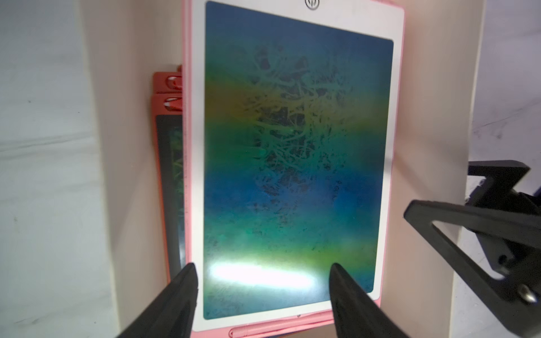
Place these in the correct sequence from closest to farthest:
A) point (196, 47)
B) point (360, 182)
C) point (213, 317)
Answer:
1. point (196, 47)
2. point (213, 317)
3. point (360, 182)

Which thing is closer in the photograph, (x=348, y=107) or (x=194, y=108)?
(x=194, y=108)

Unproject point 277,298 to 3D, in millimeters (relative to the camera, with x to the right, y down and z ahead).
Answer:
(9, 106, 163)

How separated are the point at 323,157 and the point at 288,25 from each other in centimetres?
9.8

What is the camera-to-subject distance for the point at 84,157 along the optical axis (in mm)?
158

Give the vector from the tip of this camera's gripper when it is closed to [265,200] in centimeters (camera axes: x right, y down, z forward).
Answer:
(-0.1, -2.5, 5.7)

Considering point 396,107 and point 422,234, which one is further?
point 396,107

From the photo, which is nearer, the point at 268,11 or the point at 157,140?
the point at 268,11

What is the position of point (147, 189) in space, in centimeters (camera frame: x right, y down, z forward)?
(-10.8, 2.0, 17.1)

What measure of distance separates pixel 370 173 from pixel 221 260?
14.8cm

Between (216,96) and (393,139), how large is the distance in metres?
0.163

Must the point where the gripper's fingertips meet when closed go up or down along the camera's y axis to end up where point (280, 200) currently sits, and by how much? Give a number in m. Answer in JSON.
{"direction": "up", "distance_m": 0.025}

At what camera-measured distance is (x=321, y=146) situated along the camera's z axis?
15.8 cm

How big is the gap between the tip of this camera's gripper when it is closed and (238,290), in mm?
78

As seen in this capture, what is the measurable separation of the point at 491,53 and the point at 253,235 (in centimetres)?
36.8

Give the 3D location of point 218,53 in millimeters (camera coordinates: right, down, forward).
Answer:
(-33, -73, 131)

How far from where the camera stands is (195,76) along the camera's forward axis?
0.128 meters

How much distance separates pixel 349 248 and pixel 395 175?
0.086m

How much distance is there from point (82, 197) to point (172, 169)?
7.5cm

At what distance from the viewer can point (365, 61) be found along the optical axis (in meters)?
0.158

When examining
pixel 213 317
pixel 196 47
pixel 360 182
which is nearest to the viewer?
pixel 196 47

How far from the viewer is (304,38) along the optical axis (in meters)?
0.144

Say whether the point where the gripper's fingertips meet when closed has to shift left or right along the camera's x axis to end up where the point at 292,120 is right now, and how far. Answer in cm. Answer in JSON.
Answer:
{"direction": "right", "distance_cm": 2.0}

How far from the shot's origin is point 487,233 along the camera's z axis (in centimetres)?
11.8

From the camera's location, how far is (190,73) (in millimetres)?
127

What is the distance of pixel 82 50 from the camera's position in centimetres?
15.0

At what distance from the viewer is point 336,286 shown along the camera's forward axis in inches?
3.48
